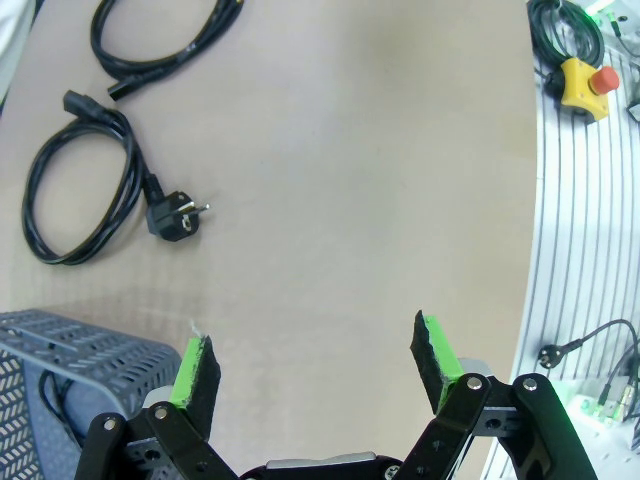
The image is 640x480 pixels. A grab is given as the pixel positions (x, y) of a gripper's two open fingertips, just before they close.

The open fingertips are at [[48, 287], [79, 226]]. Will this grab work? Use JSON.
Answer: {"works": false, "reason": "blocked"}

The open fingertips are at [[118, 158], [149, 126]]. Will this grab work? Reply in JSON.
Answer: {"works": true}

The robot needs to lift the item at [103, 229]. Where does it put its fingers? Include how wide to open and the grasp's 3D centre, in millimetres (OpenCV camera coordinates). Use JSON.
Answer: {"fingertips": [[112, 195], [138, 227]], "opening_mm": 41, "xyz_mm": [-174, -30, 289]}

